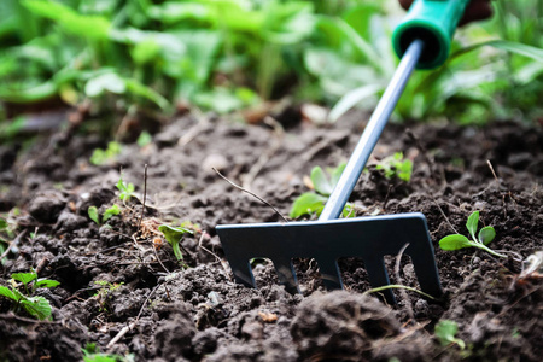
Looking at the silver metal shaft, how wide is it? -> 0.7 cm
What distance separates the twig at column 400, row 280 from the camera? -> 31.5 cm
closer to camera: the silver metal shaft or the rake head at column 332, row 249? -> the rake head
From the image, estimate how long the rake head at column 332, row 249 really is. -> 8.5 cm
